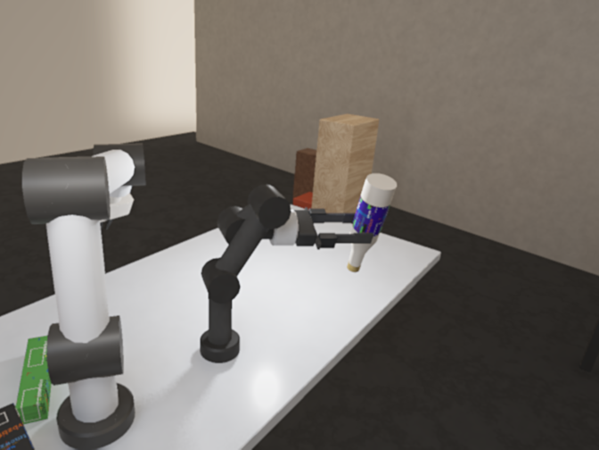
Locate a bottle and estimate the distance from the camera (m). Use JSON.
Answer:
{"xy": [371, 214], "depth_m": 0.889}

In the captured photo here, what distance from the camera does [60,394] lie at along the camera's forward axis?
30.70 inches

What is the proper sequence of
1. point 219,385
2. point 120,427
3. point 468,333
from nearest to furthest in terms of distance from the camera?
point 120,427, point 219,385, point 468,333

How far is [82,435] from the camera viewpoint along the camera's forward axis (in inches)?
26.31

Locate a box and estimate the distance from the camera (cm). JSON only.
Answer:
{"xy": [34, 383], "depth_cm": 74.9}

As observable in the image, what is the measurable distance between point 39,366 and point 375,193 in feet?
2.302

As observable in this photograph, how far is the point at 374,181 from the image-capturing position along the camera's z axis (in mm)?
872

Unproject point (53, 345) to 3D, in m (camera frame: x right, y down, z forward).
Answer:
(-0.355, 0.174, 0.623)

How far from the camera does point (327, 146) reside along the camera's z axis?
7.050 feet

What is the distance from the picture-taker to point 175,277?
3.884 feet

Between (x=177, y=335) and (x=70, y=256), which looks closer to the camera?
(x=70, y=256)

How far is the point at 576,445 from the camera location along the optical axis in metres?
1.837

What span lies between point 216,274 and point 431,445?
1.400m

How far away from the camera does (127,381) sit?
822 millimetres

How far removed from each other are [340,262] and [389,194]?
1.658 feet

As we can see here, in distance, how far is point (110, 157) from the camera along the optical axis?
0.785m

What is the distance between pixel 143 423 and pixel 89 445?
89mm

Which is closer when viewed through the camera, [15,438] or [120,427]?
[15,438]

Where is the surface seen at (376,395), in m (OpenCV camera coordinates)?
(0.342, 0.758, 1.990)
